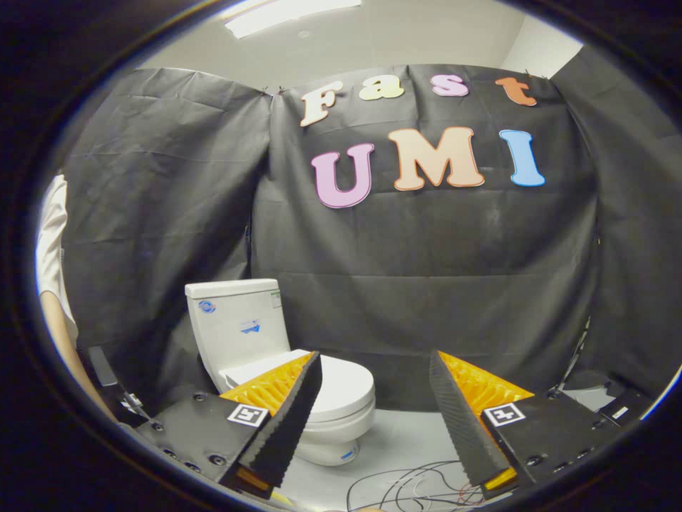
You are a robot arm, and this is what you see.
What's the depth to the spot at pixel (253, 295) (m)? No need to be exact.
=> about 0.75 m
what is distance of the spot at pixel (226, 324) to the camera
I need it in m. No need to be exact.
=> about 0.64 m
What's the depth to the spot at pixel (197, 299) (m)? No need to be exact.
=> about 0.57 m
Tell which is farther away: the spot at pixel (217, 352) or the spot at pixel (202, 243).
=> the spot at pixel (202, 243)
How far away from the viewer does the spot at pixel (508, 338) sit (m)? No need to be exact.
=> about 0.65 m
